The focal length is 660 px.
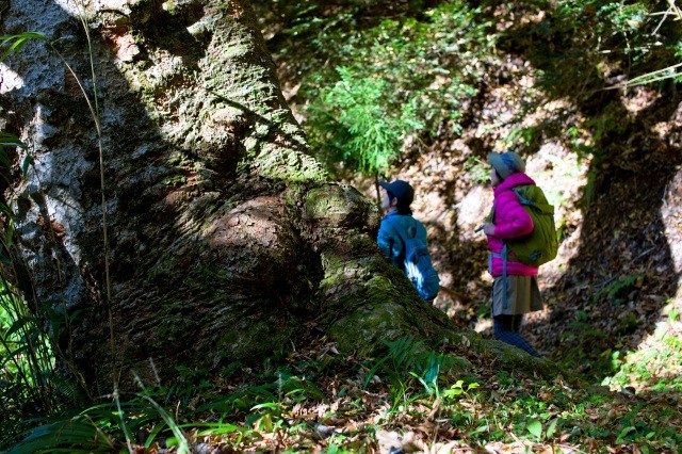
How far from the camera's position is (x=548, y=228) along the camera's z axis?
5.61 meters

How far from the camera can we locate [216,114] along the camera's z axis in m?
4.00

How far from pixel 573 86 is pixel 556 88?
0.32 metres

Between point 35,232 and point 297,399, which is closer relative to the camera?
point 297,399

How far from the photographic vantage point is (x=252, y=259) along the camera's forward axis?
11.3 ft

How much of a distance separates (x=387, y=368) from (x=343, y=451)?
77cm

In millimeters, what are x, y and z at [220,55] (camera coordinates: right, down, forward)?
(-765, -1082, 4184)

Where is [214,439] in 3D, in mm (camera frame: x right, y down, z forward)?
(-488, 821, 2555)

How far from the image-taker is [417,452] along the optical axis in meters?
2.40

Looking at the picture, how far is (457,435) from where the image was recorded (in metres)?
2.63

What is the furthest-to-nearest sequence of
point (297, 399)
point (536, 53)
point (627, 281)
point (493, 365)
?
point (536, 53) → point (627, 281) → point (493, 365) → point (297, 399)

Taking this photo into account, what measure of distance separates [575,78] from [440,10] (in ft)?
6.71

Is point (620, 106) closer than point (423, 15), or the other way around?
point (620, 106)

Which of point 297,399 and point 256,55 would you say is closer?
point 297,399

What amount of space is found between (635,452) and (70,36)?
366 centimetres

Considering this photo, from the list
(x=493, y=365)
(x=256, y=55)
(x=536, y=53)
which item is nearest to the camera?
(x=493, y=365)

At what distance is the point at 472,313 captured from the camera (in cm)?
927

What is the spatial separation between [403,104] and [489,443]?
22.0ft

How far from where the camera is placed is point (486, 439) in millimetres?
2646

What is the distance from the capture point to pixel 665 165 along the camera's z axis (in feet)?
26.9

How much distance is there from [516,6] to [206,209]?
25.3 ft

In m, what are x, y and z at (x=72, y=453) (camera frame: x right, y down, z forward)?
(-0.95, 0.81, 2.36)

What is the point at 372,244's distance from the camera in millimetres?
3855
